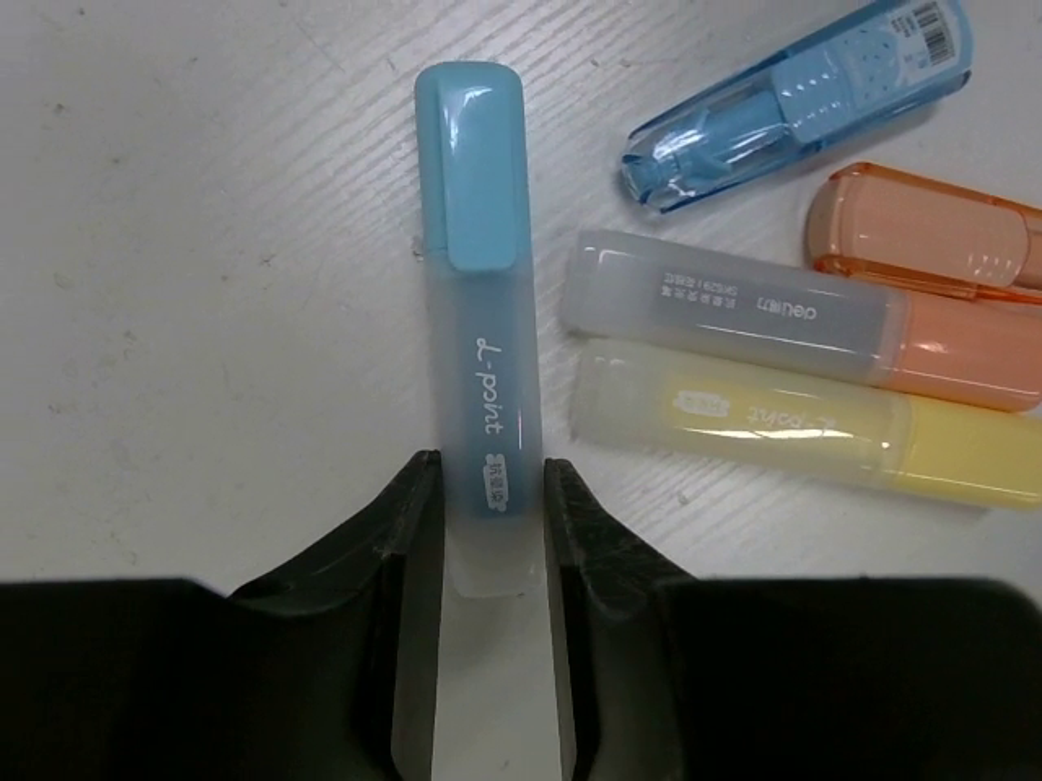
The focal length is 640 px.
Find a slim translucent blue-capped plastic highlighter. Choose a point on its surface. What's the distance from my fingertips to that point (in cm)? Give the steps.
Where the fingertips would meet: at (500, 469), depth ≈ 14.9 cm
Slim translucent blue-capped plastic highlighter: at (468, 101), depth ≈ 13.0 cm
Forward = object depth - fingertip depth = 13.0 - 14.9 = -1.9 cm
Right of the fingertips ≈ -0.6 cm
Down from the fingertips ≈ -7.7 cm
Total distance = sqrt(forward^2 + right^2 + down^2) = sqrt((-1.9)^2 + (-0.6)^2 + (-7.7)^2) = 8.0 cm
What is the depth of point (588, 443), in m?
0.156
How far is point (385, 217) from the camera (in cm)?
14.6
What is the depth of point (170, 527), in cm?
14.8
